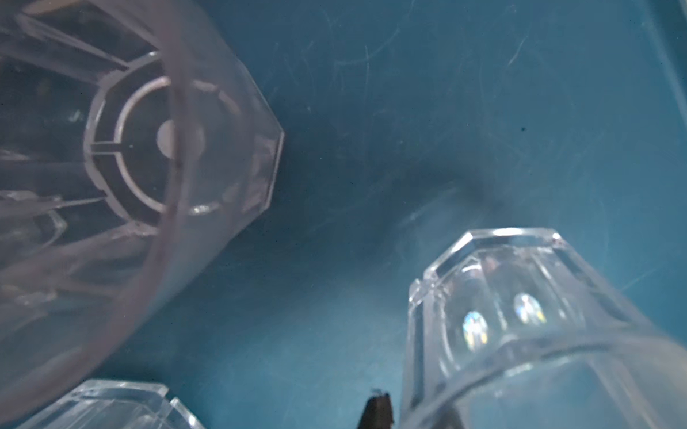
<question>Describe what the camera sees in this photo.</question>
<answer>Clear plastic-looking tumblers with faceted sides are seen from above against a blue surface. One is at the upper left, one at the lower right, and part of another shows at the bottom left. A small dark object pokes in at the bottom edge.</answer>
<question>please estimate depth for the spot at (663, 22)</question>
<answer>5.1 in.</answer>
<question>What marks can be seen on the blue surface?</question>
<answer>Fine, pale scratches</answer>
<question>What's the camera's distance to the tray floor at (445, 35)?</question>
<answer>5.4 in.</answer>
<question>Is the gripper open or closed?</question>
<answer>It can't be told from this view</answer>
